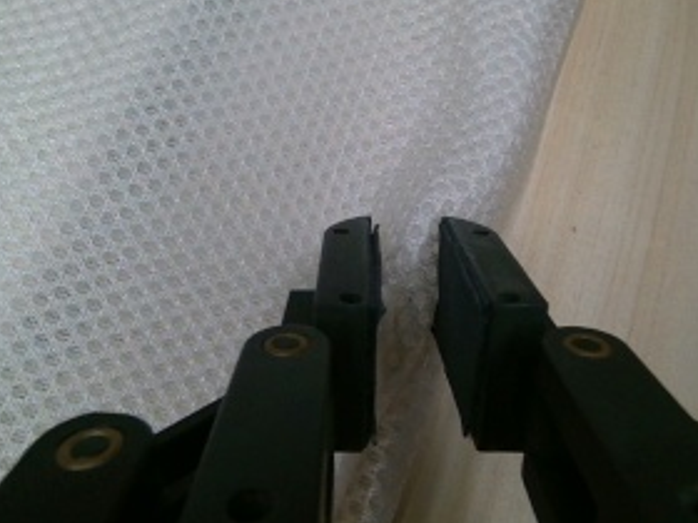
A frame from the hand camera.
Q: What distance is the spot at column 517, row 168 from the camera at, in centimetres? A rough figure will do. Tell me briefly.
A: About 12 cm.
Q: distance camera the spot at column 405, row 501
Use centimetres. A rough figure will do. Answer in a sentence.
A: That's 11 cm.
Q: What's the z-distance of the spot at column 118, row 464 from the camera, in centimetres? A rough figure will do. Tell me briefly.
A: Somewhere near 5 cm.
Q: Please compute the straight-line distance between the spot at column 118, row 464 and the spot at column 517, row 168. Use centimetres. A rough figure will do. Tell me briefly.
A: About 9 cm, straight-line.
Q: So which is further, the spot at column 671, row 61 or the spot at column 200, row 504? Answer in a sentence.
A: The spot at column 671, row 61 sits farther back.
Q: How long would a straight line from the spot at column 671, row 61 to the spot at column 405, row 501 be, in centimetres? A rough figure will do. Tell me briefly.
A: Somewhere around 12 cm.
